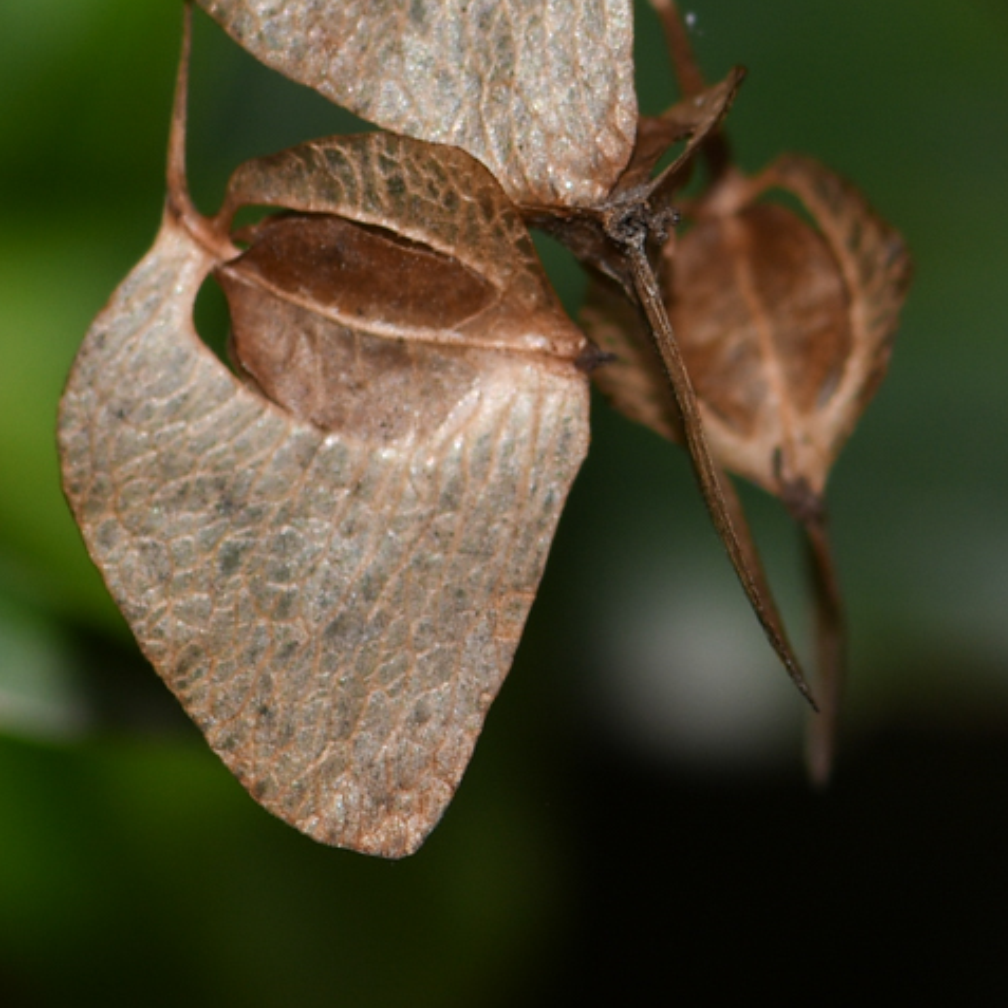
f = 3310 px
From the camera, how far is the spot at (546, 370)?
a. 12.3cm
b. 8.7cm
b
Determine the distance from the thin brown stem near (711, 468) to the brown dried fruit near (332, 474).
1.2cm
distance camera the brown dried fruit near (332, 474)
a. 13.2cm
b. 8.9cm
b
